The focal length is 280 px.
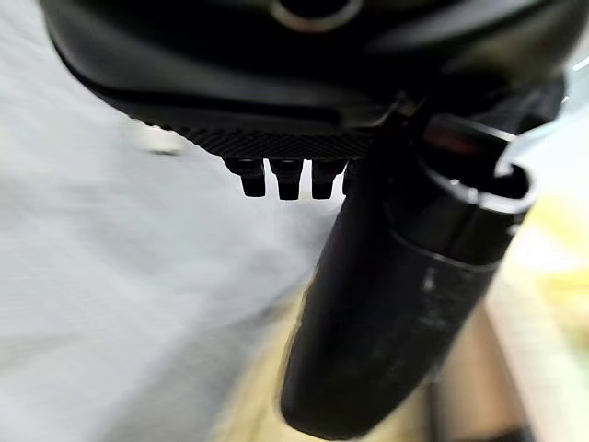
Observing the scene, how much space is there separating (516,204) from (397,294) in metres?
0.029

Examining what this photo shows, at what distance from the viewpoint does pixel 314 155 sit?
8.7cm

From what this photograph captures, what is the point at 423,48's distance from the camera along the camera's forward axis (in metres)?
0.045

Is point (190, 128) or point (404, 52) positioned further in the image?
point (190, 128)

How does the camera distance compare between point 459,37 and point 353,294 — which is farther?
point 353,294

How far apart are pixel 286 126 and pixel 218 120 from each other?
0.055 ft

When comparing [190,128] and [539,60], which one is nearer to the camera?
[539,60]

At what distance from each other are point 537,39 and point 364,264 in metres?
0.050

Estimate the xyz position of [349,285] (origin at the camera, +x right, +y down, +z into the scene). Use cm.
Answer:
(1.0, 1.3, 6.7)

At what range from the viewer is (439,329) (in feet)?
0.212

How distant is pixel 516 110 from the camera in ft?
0.177

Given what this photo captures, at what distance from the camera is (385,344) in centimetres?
6.9

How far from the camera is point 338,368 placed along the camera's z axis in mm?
76

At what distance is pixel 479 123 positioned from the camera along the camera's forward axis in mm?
55

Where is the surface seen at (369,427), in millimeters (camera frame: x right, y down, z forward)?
(19, 60, 87)

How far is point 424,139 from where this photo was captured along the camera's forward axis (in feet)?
0.179

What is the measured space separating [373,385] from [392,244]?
4.3cm

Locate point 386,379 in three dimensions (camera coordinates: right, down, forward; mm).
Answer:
(21, 39, 75)

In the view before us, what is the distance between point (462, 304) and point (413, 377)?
0.027 metres

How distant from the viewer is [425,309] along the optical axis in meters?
0.062
